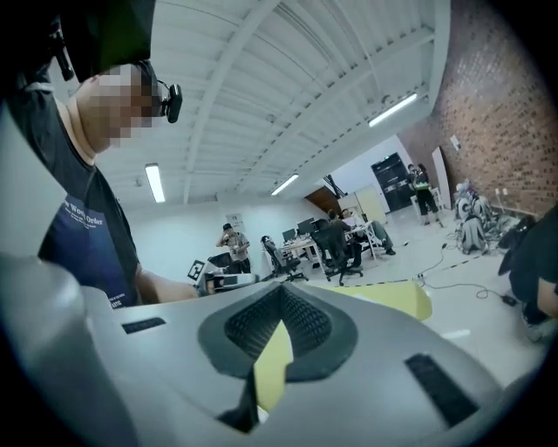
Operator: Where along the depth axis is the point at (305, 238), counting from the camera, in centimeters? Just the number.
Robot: 341.8
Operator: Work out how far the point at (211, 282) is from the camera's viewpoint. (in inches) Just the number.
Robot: 10.8
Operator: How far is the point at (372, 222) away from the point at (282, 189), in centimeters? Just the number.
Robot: 348.1
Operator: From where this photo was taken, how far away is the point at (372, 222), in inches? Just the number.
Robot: 89.4
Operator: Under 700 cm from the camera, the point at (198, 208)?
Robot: yes
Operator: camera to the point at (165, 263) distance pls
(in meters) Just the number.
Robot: 2.366
